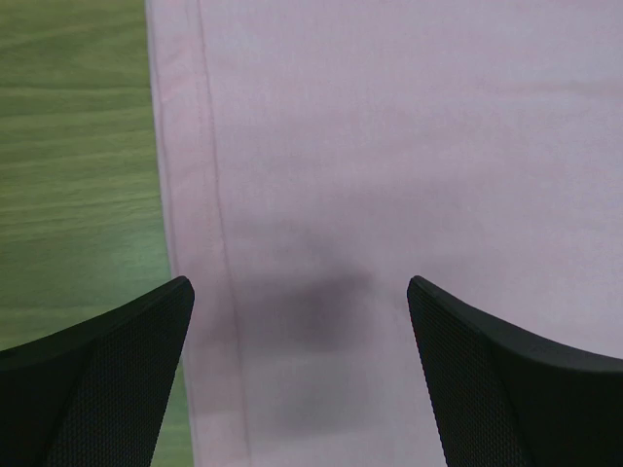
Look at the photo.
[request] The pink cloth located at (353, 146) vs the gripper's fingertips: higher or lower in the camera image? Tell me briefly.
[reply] The pink cloth located at (353, 146) is higher in the camera image.
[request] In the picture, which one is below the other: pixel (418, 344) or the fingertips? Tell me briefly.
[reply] In the picture, pixel (418, 344) is below the fingertips.
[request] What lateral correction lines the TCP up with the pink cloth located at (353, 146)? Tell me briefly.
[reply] About 2.6 cm to the right, I think.
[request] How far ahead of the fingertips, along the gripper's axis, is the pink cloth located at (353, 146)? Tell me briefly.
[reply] About 7.1 cm.
